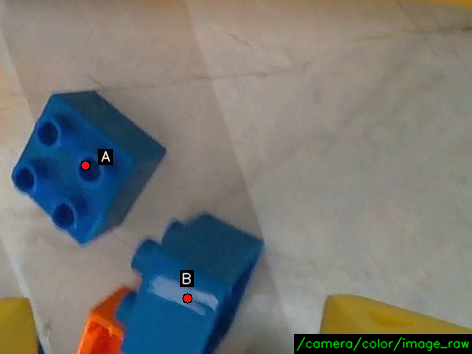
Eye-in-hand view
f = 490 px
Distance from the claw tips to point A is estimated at 5.2 centimetres.
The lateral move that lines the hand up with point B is 0.3 centimetres right.
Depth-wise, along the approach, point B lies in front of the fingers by 1.6 centimetres.
